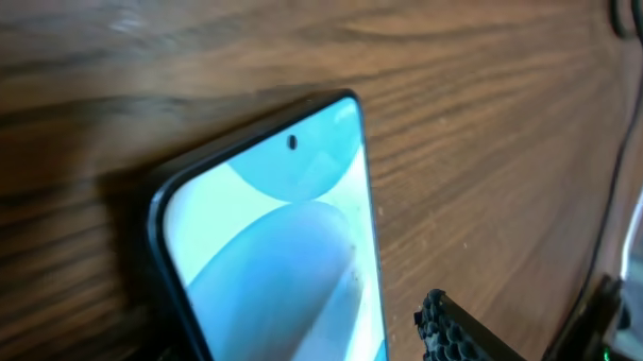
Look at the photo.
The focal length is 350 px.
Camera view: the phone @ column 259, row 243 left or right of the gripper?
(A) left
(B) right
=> A
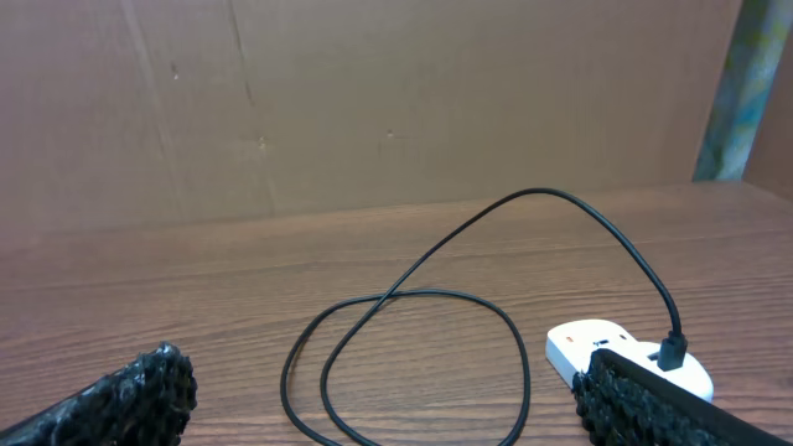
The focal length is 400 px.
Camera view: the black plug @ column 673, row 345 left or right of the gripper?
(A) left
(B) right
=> B
